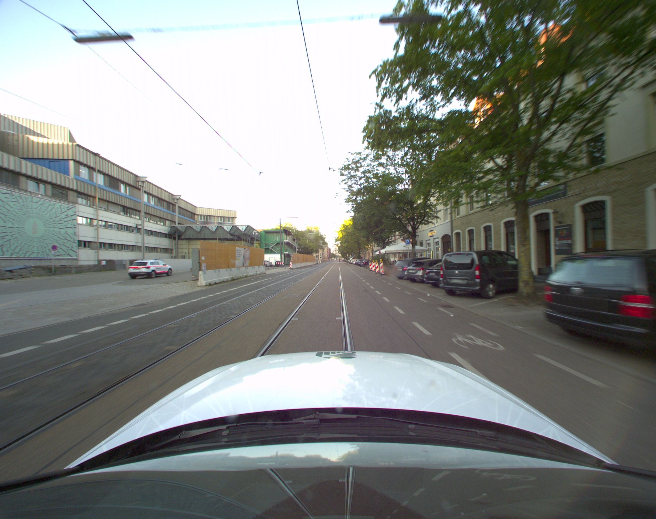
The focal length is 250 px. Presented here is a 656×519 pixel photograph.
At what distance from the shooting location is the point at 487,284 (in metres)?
8.85

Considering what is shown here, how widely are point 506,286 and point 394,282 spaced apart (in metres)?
7.81

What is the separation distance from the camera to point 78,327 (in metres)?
6.43

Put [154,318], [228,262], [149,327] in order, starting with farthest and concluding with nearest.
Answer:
[228,262] > [154,318] > [149,327]

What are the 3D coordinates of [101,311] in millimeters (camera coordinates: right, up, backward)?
(-8518, -1956, -9066)

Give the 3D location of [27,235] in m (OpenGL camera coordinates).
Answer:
(-30.34, 2.26, -24.39)

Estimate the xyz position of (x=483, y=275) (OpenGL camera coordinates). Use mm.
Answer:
(5365, -621, -8722)

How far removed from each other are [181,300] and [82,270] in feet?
89.9

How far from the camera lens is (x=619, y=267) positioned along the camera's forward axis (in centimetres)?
369

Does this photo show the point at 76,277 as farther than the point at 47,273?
No

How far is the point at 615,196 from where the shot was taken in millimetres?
9407

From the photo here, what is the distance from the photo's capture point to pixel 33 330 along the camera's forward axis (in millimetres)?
6724

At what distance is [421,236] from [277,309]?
27334 millimetres

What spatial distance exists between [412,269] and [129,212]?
46.0 meters

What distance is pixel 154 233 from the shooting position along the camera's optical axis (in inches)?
1851

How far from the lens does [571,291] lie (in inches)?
167

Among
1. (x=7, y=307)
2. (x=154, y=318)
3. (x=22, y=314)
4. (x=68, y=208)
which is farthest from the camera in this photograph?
(x=68, y=208)

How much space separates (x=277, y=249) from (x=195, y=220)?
79.8ft

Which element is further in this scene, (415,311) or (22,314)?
(22,314)

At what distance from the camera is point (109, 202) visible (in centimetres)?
3500

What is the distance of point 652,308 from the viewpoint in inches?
134

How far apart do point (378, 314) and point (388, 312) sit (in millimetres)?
481
